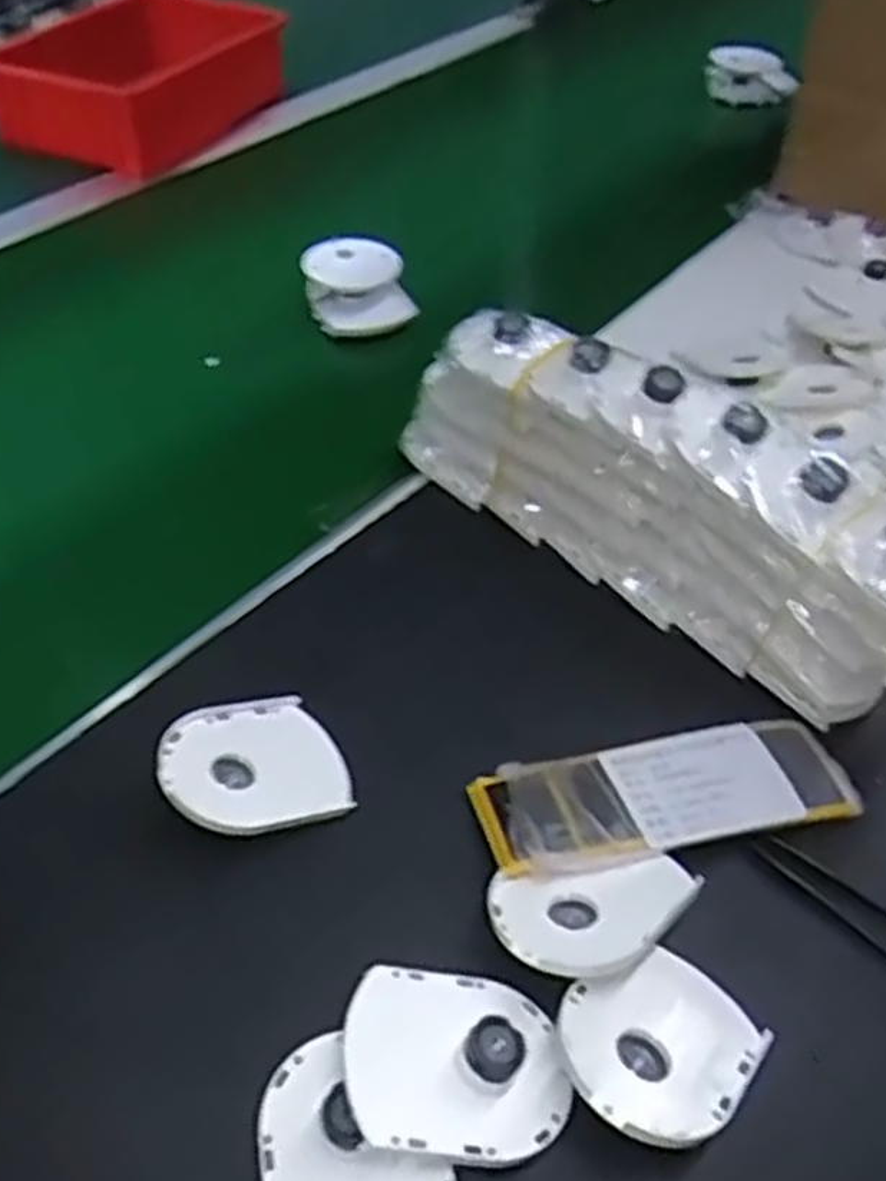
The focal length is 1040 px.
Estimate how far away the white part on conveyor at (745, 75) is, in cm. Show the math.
Edges: (704, 80), (798, 80)
Real size ≈ 9.4 cm
Apparent size = 798 − 704 = 94 px
Distance from the camera = focal length × real size / apparent size = 1040 × 9.4 / 94 = 104.0 cm
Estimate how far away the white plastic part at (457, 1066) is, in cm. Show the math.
Edges: (342, 1080), (571, 1081)
Real size ≈ 7.6 cm
Apparent size = √((571 − 342)² + (1081 − 1080)²) = 229 px
Distance from the camera = focal length × real size / apparent size = 1040 × 7.6 / 229 = 34.5 cm
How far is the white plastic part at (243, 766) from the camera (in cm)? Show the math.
Edges: (154, 764), (347, 766)
Real size ≈ 7.9 cm
Apparent size = √((347 − 154)² + (766 − 764)²) = 193 px
Distance from the camera = focal length × real size / apparent size = 1040 × 7.9 / 193 = 42.6 cm
